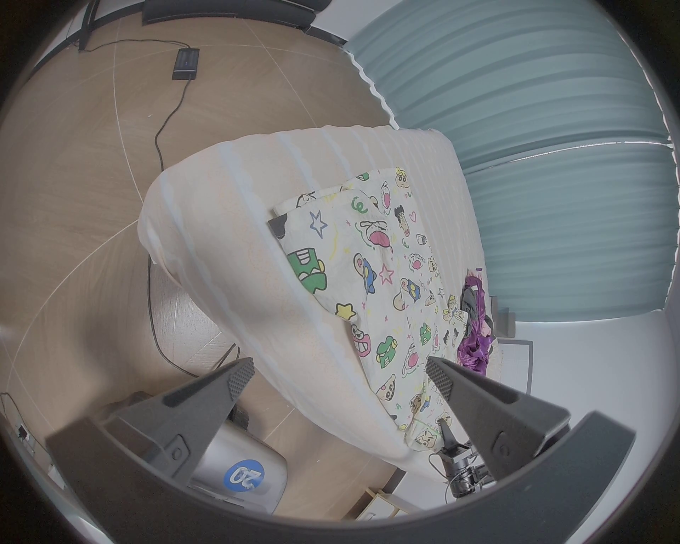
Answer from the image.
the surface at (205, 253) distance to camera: 0.137 m.
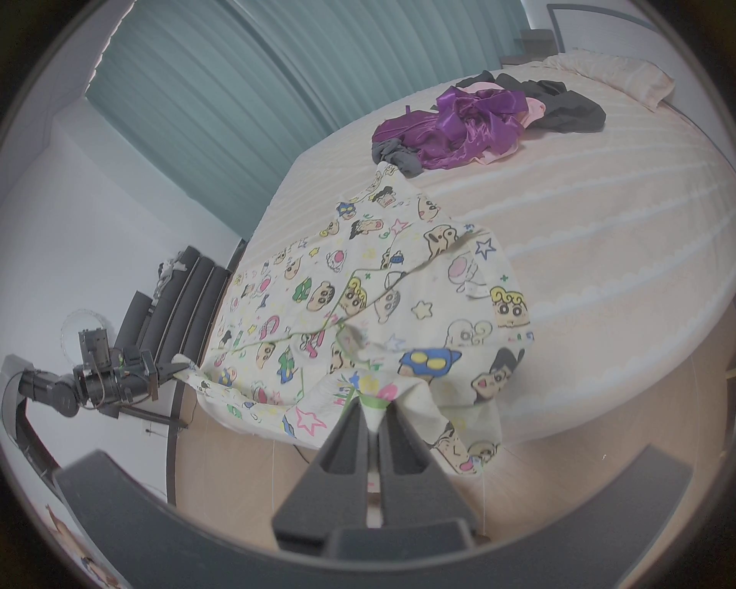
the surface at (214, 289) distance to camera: 1.670 m.
